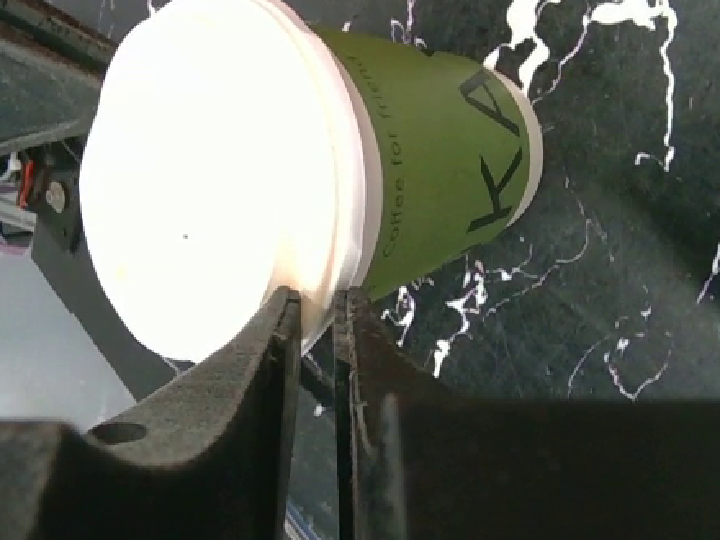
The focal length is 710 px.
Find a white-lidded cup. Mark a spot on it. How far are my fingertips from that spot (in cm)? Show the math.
Where the fingertips would meet: pixel (313, 302), depth ≈ 14.9 cm
White-lidded cup: pixel (313, 157), depth ≈ 14.3 cm
Forward = object depth − fingertip depth = 14.3 − 14.9 = -0.6 cm
Right of the fingertips ≈ 0.0 cm
Down from the fingertips ≈ -3.0 cm
Total distance = √(forward² + right² + down²) = √((-0.6)² + 0.0² + (-3.0)²) = 3.1 cm
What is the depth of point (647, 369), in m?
0.22
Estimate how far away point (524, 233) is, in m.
0.24
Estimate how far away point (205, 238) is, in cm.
15.9
